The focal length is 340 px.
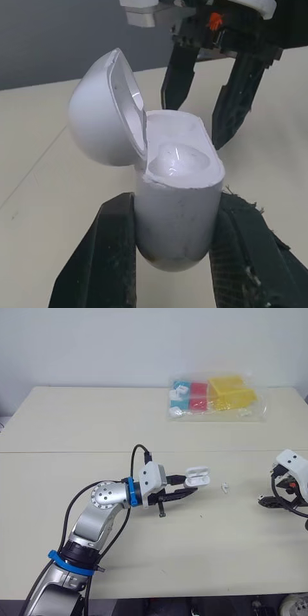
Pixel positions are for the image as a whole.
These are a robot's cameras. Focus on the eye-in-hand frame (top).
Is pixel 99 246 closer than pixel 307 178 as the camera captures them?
Yes

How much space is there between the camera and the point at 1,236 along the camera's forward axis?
0.945 ft

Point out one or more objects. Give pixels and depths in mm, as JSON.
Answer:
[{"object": "case", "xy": [178, 200], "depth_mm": 74}]

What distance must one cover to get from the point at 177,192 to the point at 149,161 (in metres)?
0.011

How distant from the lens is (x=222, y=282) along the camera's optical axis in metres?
0.074

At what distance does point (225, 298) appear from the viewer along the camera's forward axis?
0.237 feet

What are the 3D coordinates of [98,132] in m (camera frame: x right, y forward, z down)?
(-0.012, 0.076, -0.005)

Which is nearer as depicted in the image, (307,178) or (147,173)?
(147,173)

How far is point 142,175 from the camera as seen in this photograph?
7.7 centimetres

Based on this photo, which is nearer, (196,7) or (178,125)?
(178,125)

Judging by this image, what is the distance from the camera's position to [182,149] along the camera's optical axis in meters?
0.084

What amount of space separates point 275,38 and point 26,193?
26.3 cm

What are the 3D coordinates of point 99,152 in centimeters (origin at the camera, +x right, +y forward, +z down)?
(-1.3, 8.0, 0.0)

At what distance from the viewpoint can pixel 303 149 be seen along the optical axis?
315 mm

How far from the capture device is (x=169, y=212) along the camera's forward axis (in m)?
0.075

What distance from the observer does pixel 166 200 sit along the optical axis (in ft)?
0.244

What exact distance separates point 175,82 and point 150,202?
0.217 metres

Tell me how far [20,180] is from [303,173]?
28.3 centimetres
